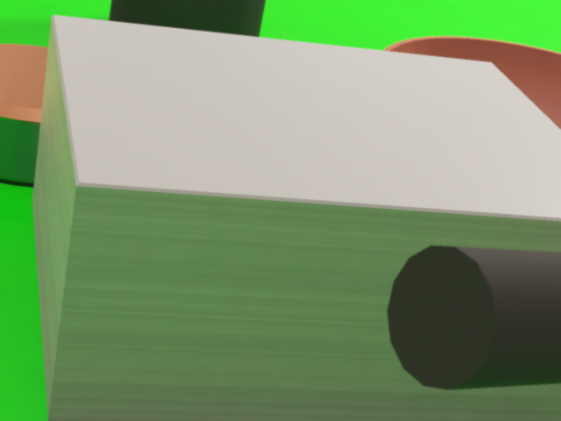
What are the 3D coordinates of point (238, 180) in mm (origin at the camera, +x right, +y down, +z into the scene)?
(-12, -9, 357)

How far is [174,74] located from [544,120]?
138 millimetres

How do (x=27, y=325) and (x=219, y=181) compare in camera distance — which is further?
(x=27, y=325)

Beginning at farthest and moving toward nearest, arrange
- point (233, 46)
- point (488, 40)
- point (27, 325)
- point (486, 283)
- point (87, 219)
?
point (488, 40), point (233, 46), point (27, 325), point (87, 219), point (486, 283)

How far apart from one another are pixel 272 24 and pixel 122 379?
1.475ft

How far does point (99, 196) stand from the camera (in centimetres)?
33.9

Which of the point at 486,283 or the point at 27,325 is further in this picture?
the point at 27,325

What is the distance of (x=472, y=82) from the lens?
48.3 cm

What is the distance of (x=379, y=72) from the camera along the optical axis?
47.2cm

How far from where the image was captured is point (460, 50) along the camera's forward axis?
66.1 centimetres

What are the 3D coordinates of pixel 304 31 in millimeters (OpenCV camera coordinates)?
(15, -114, 783)

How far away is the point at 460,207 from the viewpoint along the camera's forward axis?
0.368m

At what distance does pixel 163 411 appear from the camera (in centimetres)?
37.6

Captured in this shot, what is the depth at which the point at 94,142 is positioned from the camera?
0.363 meters

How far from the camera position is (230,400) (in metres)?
0.379

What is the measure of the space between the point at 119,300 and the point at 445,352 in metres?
0.184

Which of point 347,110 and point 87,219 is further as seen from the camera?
point 347,110

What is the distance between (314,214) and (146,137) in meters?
0.058

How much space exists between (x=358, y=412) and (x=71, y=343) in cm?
9.5

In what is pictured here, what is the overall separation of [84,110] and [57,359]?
0.079 meters

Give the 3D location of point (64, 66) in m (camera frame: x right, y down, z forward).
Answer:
(-0.073, -0.049, 0.416)

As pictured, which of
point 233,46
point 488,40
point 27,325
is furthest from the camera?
point 488,40

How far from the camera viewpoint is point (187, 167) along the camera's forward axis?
359 mm
